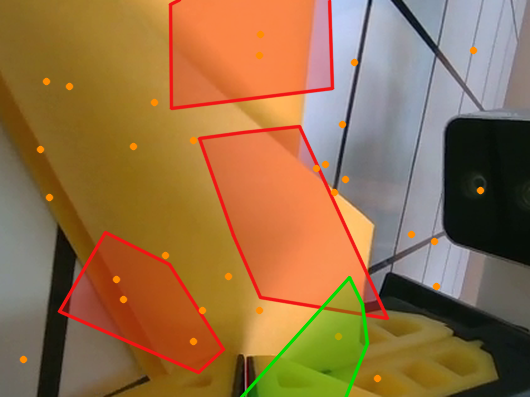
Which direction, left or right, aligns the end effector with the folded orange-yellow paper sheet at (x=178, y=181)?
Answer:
Left.
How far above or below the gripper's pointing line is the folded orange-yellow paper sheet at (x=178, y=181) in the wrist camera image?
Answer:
4.0 centimeters up.
